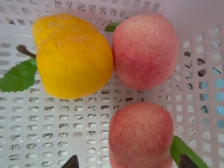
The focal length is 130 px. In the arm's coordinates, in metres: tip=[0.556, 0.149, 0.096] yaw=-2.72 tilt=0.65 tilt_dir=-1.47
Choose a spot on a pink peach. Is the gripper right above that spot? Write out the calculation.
Pink peach: at (140, 145)
Going straight down, the gripper lands at: (126, 158)
Offset right in the image ≈ 0.010 m
Offset up in the image ≈ 0.010 m
Image right, in the arm's axes = (cos(yaw), sin(yaw)) = (cos(-2.72), sin(-2.72)) = (-0.912, -0.409)
Image up, in the arm's axes = (-sin(yaw), cos(yaw)) = (0.409, -0.912)
Move = offset right × image right + offset up × image up = 0.010 × (-0.912, -0.409) + 0.010 × (0.409, -0.912) = (-0.005, -0.013) m
Target = tip + move = (0.556, 0.149) + (-0.005, -0.013) = (0.551, 0.136) m
Distance to move = √((-0.005)² + (-0.013)²) = 0.014 m
Lined up (within 0.02 m)? 0.014 < 0.02, so yes
